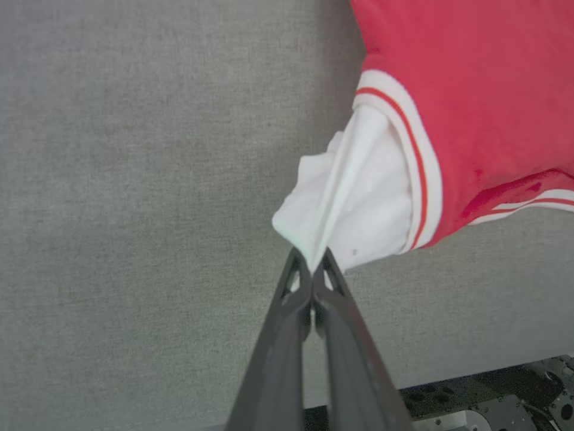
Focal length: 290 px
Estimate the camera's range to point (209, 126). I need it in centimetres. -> Approx. 18.1 cm
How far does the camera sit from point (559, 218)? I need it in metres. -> Approx. 0.197 m
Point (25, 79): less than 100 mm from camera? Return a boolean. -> False
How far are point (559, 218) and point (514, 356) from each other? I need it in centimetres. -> Approx. 10.8 cm
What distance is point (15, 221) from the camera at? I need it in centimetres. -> Approx. 17.7 cm
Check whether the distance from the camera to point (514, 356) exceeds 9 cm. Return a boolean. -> True
